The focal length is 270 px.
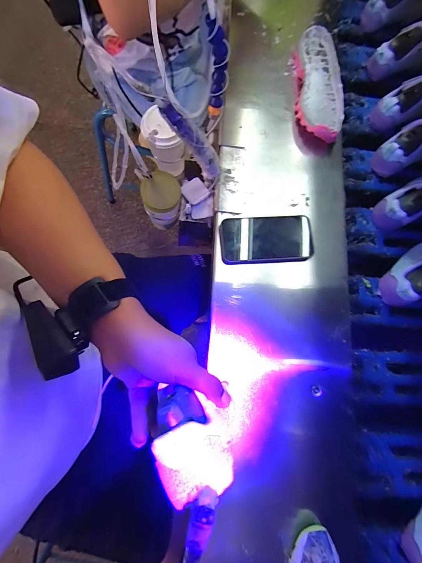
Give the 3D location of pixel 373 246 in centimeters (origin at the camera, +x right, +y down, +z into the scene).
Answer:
(32.9, -7.1, 54.5)

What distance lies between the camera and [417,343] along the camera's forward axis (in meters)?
0.52

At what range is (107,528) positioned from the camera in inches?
18.98

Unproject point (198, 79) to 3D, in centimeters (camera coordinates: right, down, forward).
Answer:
(-3.1, -50.9, 68.0)

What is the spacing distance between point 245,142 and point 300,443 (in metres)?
0.59

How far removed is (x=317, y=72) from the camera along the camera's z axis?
0.55 m

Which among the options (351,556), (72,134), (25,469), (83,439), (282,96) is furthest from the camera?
(72,134)

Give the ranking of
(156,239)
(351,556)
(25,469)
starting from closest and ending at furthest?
(25,469) → (351,556) → (156,239)

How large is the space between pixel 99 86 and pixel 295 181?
556 mm

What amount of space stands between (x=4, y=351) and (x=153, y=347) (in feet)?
0.49

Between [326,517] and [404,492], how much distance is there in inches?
5.40

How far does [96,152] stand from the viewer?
4.373 ft

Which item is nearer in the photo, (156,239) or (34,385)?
(34,385)

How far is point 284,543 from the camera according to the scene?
1.316 feet

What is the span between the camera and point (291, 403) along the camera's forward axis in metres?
0.56

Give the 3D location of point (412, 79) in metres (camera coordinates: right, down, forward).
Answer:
(0.420, -0.420, 0.562)

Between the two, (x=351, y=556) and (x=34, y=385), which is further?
(x=351, y=556)

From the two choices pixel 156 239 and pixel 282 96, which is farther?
pixel 156 239

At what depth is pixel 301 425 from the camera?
535 millimetres

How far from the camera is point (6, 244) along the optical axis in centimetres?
25.9

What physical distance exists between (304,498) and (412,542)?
0.539 ft

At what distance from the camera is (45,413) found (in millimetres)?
315

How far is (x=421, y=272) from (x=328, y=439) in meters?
0.35
